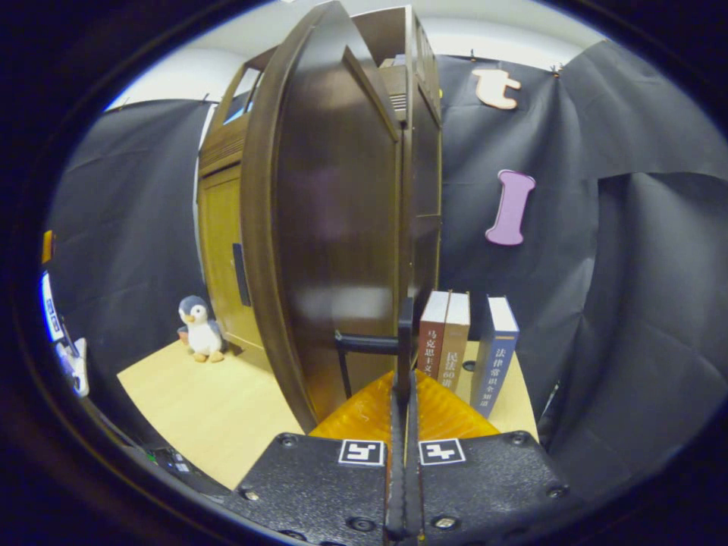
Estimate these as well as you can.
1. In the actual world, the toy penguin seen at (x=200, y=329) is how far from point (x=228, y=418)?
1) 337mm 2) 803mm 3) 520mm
1
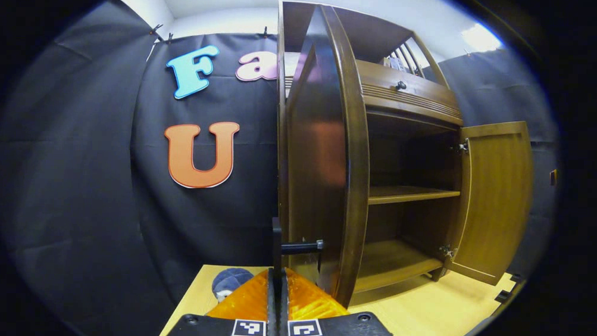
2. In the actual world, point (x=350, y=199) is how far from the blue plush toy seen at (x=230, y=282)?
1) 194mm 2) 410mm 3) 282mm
3
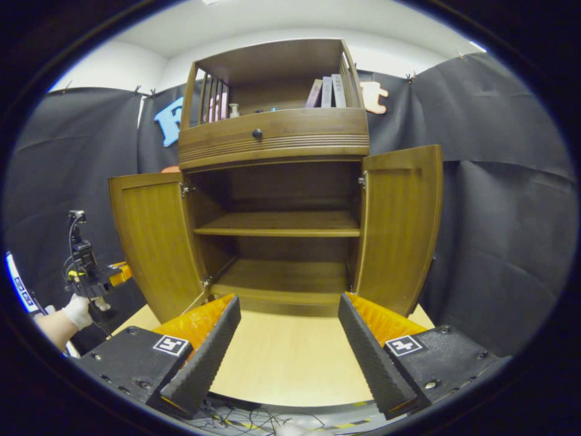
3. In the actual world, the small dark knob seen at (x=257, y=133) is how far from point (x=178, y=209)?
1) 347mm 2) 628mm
1
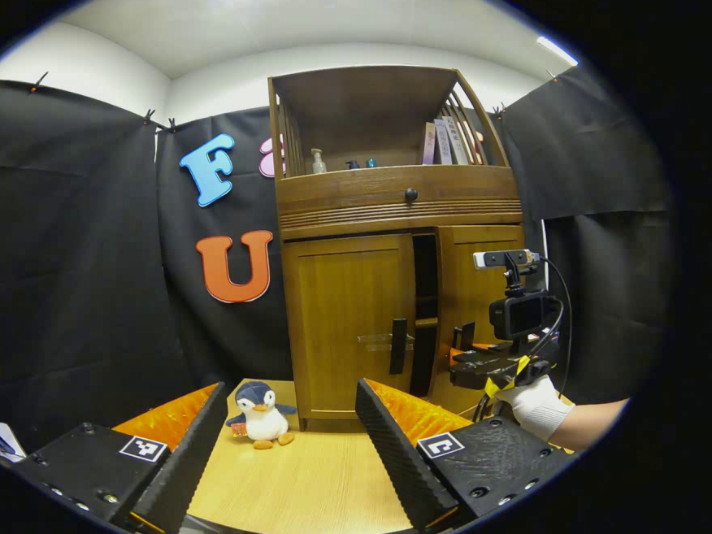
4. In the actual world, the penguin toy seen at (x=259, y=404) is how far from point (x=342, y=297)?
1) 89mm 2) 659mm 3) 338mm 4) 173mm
3
